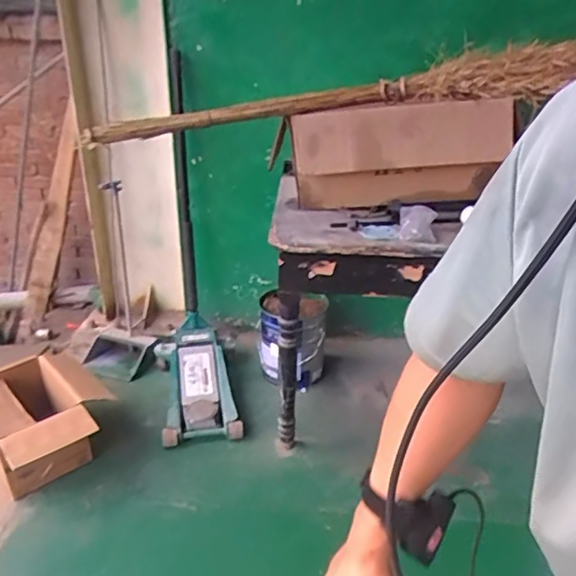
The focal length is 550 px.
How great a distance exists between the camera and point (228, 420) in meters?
1.880

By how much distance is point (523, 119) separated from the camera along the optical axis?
156.4 centimetres

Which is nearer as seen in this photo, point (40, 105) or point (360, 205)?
point (360, 205)

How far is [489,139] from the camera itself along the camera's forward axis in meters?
1.611

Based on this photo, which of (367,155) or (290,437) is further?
(290,437)

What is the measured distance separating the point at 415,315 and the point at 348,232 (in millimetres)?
1122

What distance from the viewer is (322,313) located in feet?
6.720

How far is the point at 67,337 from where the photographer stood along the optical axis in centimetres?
247.3

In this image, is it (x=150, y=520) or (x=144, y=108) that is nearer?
(x=150, y=520)

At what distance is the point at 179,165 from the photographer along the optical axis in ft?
6.893

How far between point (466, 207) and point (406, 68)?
0.574 m

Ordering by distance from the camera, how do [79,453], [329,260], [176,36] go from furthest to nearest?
[176,36] > [79,453] > [329,260]

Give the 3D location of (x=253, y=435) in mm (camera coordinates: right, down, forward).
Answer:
(-119, 507, 1894)

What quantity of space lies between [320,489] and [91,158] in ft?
4.895

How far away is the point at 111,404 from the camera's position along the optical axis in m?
1.719

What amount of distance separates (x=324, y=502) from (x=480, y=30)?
152.8cm

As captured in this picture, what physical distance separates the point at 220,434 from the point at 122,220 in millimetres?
900

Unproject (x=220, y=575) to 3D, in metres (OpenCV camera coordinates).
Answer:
(-0.179, 0.762, 1.459)

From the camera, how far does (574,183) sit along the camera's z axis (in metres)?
0.262

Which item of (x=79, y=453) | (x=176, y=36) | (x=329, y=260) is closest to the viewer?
(x=329, y=260)

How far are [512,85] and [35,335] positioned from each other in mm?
2157

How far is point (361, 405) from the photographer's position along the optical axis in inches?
79.55

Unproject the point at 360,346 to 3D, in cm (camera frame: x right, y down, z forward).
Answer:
(30.3, 24.2, 229.9)
